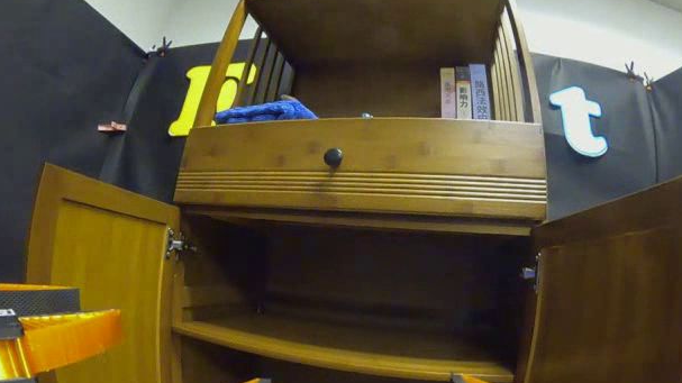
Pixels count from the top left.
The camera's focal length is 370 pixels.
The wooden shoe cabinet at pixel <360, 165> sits 479 mm from the camera.
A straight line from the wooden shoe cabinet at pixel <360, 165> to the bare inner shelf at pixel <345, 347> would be 316 mm long.
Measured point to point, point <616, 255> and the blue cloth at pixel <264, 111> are 553 mm apart.
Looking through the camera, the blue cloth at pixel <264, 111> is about 593 mm away.
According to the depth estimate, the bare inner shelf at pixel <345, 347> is 510 mm from the camera.
